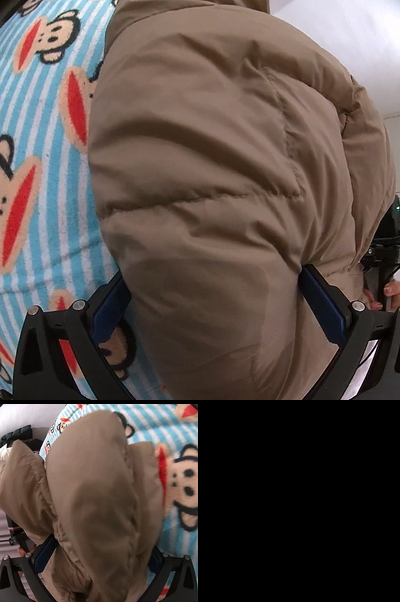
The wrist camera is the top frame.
I need to know: is the spot at pixel column 167, row 142 over 5.2 inches from the camera?
A. No B. Yes
A
distance camera the spot at pixel column 226, row 182
Round it.
3 inches
Compute the depth of the spot at pixel column 147, row 336 in camera coordinates.
A. 3 inches B. 4 inches C. 9 inches D. 6 inches
A
How far off is the spot at pixel column 317, row 294 from whoever took this picture?
A. 2 inches B. 8 inches C. 5 inches D. 3 inches
D
How far does the spot at pixel column 226, row 182 sit from the spot at pixel column 317, row 294?
A. 3 inches B. 6 inches
A
Let me know whether the spot at pixel column 255, row 276 is farther from the camera than 1 inch.
A. No B. Yes
B
Straight-line distance, the spot at pixel column 208, row 138 to the spot at pixel column 219, row 350?
A. 3 inches B. 7 inches C. 2 inches D. 1 inch
A
